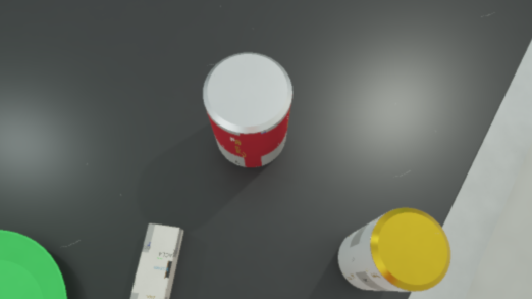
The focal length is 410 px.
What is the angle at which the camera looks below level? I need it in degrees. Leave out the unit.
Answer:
72
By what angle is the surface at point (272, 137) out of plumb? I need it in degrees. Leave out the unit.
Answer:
0
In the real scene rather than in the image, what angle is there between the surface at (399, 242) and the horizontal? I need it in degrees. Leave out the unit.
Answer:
0
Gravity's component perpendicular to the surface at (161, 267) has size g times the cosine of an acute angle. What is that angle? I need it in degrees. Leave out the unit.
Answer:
0
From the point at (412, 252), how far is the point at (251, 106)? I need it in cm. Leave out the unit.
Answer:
15.8
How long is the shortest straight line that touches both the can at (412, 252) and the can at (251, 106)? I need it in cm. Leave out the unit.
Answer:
10.5
